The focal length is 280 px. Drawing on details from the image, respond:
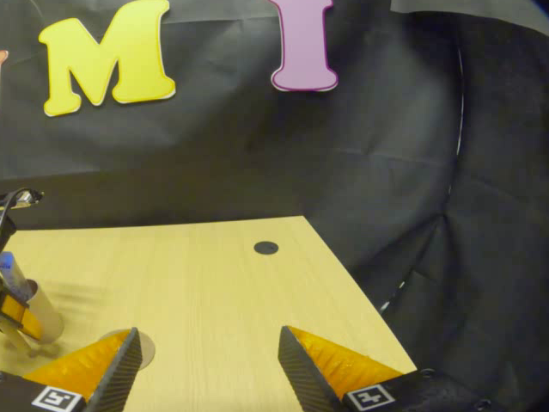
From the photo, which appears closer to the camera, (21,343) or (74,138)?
(21,343)

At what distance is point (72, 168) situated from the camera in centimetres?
56.5

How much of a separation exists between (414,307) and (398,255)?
0.809 feet

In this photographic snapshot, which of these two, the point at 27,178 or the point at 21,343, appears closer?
the point at 21,343

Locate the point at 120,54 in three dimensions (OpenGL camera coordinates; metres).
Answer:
(-0.334, 0.414, -0.478)

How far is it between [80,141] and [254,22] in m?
0.547

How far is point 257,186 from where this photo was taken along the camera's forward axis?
2.304ft

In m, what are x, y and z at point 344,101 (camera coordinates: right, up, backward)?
(0.190, 0.291, -0.635)

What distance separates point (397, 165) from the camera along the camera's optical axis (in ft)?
2.378

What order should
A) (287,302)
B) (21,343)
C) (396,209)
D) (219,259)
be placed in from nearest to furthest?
(21,343) → (287,302) → (219,259) → (396,209)

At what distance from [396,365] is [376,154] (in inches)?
22.75

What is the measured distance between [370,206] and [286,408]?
636 mm

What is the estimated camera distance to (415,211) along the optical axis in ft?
2.528

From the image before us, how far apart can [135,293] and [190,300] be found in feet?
0.361

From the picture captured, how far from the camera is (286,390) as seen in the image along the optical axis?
28.9 centimetres

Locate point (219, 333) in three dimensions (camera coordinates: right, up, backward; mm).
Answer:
(-76, -226, -380)

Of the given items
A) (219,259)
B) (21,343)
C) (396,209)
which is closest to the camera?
(21,343)

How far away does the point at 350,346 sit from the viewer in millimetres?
365

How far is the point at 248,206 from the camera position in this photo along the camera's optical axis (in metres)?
0.725

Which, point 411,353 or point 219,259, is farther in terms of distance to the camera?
point 411,353

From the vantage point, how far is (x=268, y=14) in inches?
19.94

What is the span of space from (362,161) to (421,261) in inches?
18.39

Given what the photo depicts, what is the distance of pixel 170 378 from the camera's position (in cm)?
28.4
